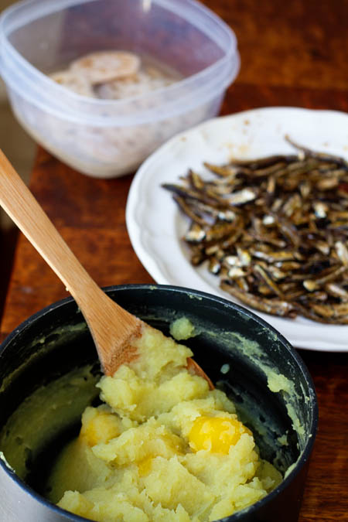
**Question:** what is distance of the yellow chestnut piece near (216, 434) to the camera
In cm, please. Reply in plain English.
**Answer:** From the lens, the yellow chestnut piece near (216, 434) is about 54.3 cm away.

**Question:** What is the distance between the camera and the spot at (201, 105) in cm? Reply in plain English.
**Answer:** The spot at (201, 105) has a depth from the camera of 77.4 cm.

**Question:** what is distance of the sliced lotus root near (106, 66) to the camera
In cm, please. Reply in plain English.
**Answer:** The camera is separated from the sliced lotus root near (106, 66) by 80.9 cm.

